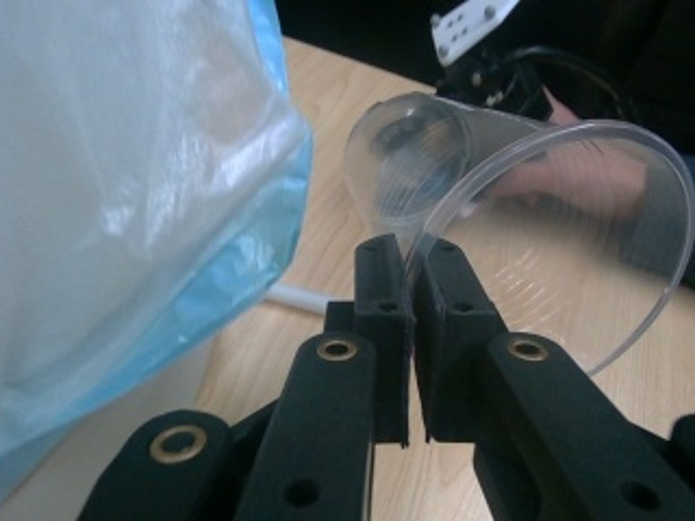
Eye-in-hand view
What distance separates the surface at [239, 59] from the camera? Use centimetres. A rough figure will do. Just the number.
12
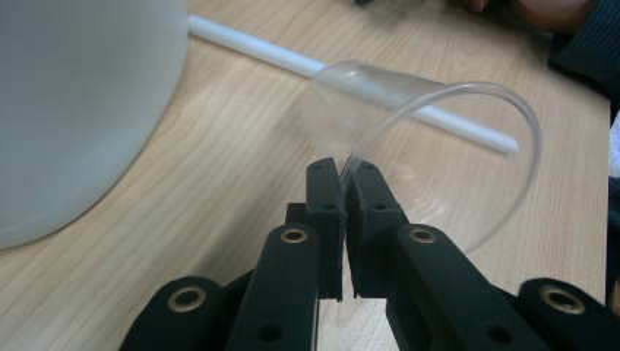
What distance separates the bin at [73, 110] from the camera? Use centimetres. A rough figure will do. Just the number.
11
